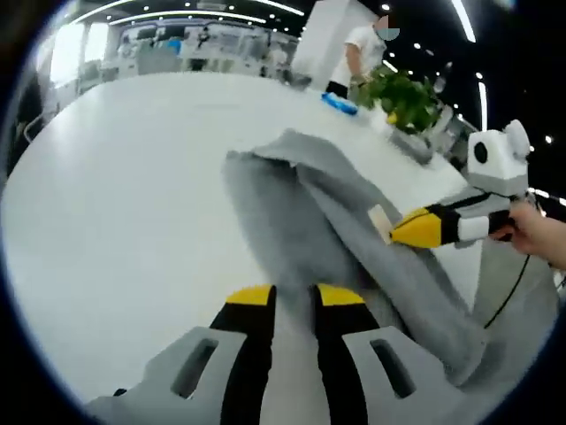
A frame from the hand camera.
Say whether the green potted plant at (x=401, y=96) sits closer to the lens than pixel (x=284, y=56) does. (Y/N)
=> Y.
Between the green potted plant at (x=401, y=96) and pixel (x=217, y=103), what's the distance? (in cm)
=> 59.0 cm.
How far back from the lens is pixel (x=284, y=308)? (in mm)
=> 117 mm.
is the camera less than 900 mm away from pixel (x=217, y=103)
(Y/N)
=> Y.
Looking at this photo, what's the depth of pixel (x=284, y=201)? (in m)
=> 0.170 m.
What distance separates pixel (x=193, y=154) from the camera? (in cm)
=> 21.5 cm.
